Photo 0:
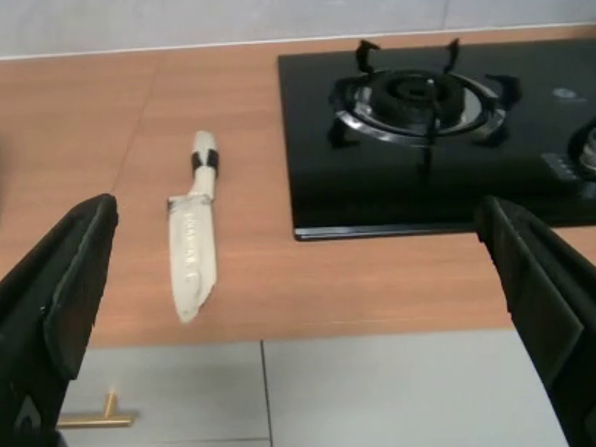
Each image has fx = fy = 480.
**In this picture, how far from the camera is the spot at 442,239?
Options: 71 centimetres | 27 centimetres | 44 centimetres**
44 centimetres

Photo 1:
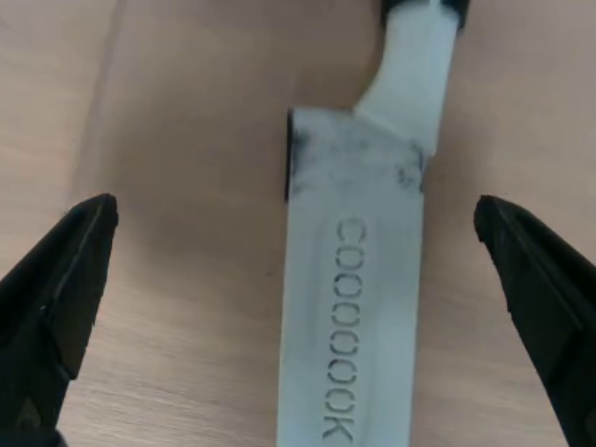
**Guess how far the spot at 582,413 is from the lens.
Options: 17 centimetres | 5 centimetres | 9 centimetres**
9 centimetres

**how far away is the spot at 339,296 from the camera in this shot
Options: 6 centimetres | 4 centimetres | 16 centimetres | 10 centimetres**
16 centimetres

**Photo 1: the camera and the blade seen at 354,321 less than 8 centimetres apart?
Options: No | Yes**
No

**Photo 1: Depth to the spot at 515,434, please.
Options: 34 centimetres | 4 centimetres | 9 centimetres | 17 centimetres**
17 centimetres

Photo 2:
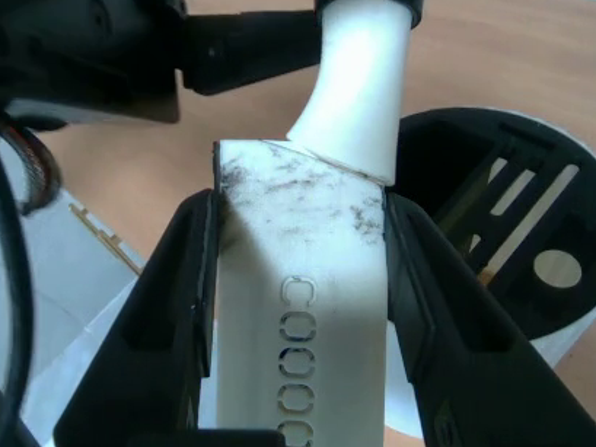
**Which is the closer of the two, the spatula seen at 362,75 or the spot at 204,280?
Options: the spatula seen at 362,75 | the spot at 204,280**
the spot at 204,280

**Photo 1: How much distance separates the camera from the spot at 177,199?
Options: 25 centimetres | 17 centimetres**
17 centimetres

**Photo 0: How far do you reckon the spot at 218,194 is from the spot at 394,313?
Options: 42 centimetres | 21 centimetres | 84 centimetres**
21 centimetres

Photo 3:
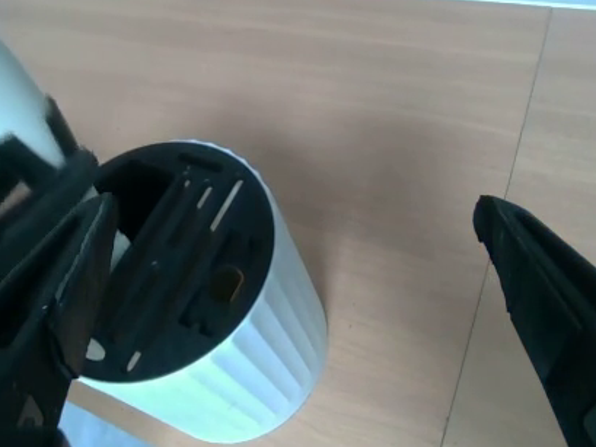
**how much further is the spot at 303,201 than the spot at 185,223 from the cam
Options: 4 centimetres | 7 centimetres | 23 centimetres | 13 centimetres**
23 centimetres

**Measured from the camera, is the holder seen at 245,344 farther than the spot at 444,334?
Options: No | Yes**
No

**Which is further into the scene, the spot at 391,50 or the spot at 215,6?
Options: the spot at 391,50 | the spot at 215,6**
the spot at 215,6

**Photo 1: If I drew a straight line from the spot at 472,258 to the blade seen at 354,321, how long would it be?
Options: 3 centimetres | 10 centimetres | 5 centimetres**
5 centimetres

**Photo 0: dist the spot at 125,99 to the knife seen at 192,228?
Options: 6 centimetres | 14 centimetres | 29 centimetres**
29 centimetres

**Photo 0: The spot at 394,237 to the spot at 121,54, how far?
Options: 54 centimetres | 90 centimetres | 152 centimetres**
54 centimetres

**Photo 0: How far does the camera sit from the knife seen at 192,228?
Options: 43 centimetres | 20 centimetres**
43 centimetres

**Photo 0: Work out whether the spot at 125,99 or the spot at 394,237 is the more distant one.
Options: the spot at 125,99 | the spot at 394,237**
the spot at 125,99

